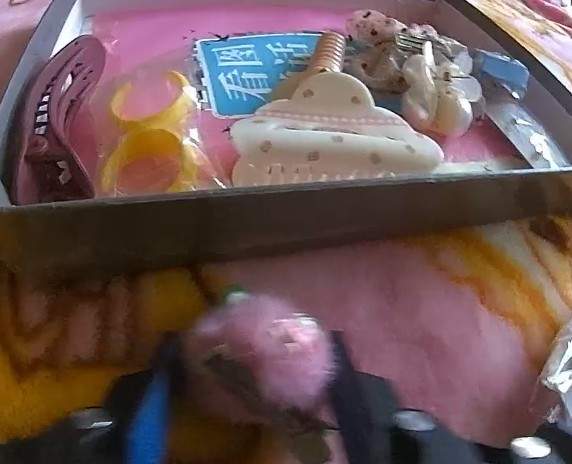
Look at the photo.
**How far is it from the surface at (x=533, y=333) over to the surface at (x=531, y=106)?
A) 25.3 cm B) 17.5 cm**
B)

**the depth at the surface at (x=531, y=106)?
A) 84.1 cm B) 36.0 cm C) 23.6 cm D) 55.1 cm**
C)

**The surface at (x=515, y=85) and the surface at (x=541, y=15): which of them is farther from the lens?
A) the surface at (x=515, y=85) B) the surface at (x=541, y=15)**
B)

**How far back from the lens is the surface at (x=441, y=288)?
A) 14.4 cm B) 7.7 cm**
A)

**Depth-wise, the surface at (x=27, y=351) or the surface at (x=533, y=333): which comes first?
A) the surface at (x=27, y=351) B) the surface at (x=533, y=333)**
A)

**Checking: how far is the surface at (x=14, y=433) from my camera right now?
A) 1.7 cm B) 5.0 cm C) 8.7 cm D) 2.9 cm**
C)

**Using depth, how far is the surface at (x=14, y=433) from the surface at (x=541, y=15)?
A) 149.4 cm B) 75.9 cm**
B)

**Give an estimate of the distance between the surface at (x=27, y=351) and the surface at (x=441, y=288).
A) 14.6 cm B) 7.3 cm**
A)

